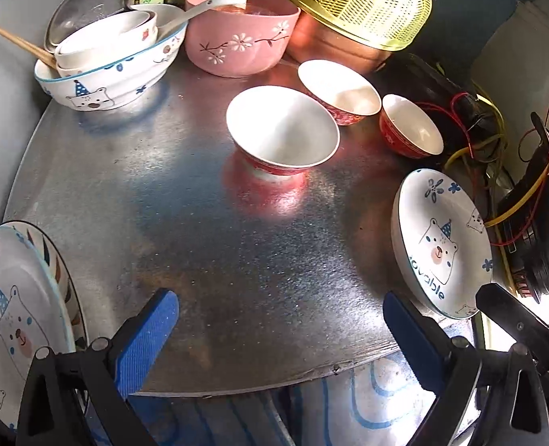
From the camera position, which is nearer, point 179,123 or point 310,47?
point 179,123

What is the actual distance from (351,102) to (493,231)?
319 millimetres

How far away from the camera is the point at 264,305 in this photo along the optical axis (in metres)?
0.195

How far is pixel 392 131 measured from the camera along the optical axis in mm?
270

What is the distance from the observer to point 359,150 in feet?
0.968

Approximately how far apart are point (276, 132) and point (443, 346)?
24.8 centimetres

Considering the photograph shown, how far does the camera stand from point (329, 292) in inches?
8.35

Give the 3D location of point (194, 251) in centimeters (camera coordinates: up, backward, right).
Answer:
(-2.4, -19.9, -6.7)

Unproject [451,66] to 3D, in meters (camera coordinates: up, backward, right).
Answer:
(0.310, -0.318, 0.345)

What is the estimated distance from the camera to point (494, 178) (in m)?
0.319

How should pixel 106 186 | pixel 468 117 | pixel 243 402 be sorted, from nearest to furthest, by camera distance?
pixel 243 402, pixel 106 186, pixel 468 117

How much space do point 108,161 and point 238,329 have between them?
209 millimetres

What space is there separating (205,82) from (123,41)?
14.0 cm

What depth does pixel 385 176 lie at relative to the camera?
11.34 inches

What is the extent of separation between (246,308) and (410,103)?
0.354 meters

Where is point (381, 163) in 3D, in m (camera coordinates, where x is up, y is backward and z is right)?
(0.078, -0.295, 0.140)

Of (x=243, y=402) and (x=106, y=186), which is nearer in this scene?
(x=243, y=402)

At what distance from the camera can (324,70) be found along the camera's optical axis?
0.934 ft

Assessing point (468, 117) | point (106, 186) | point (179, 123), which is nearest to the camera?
point (106, 186)

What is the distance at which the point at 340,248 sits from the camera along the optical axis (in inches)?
9.14

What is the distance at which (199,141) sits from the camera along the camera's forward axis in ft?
0.800

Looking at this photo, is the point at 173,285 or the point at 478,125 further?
the point at 478,125

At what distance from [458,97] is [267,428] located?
461mm
